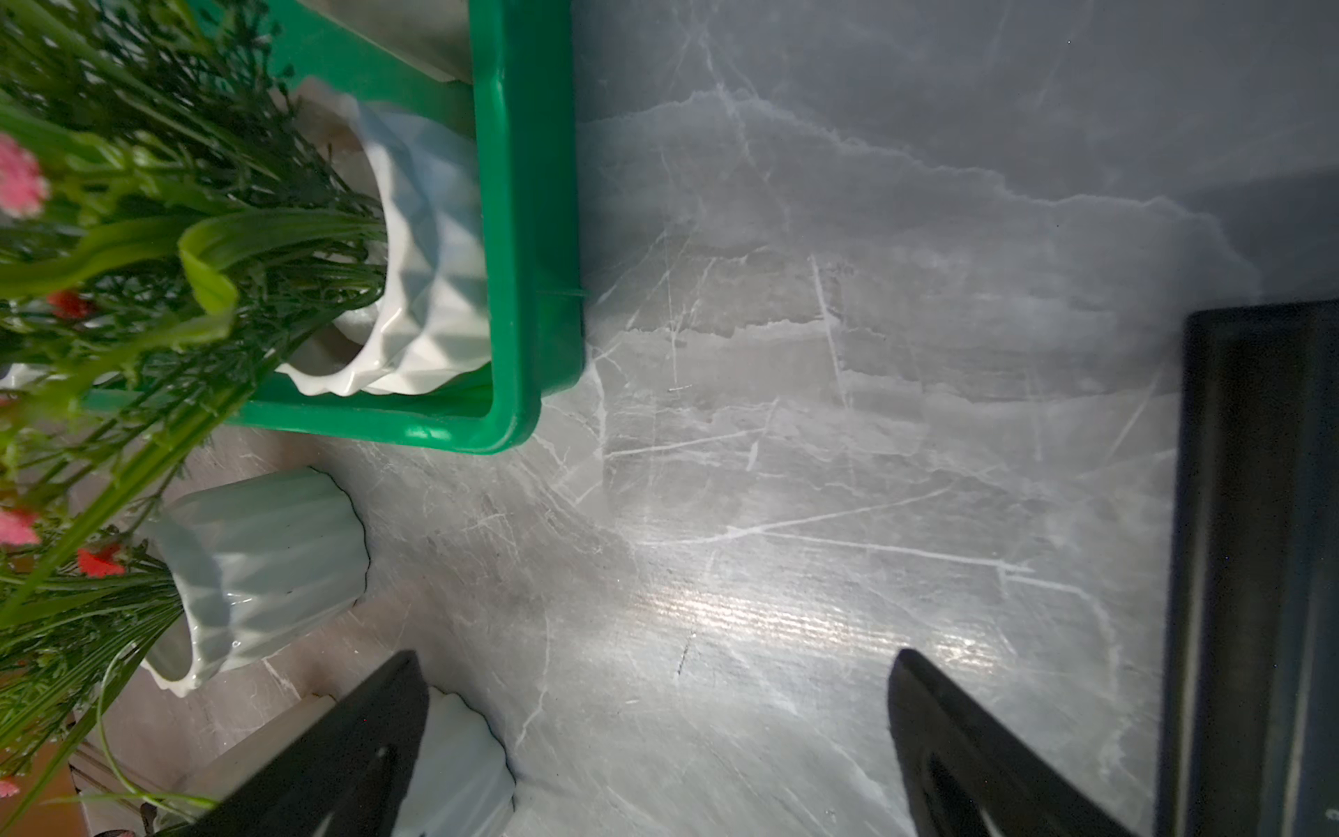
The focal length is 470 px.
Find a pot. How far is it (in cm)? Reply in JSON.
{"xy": [262, 550], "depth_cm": 23.7}
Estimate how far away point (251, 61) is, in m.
0.104
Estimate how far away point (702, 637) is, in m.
0.202
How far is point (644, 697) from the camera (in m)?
0.219
